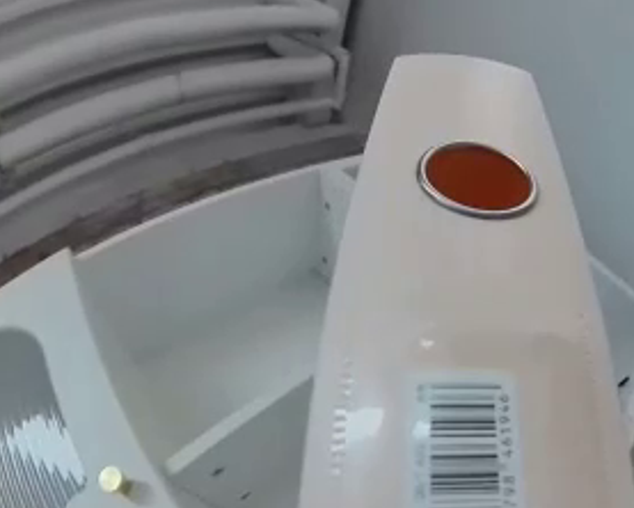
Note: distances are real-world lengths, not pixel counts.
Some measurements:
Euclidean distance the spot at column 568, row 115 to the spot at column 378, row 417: 101.1 cm
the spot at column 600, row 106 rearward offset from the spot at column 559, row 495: 62.6 cm
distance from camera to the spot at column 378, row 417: 6.4 cm
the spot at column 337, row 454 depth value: 6.3 cm
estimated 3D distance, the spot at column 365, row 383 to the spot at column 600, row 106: 98.0 cm
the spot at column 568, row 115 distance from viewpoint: 75.1 cm
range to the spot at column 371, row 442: 6.1 cm
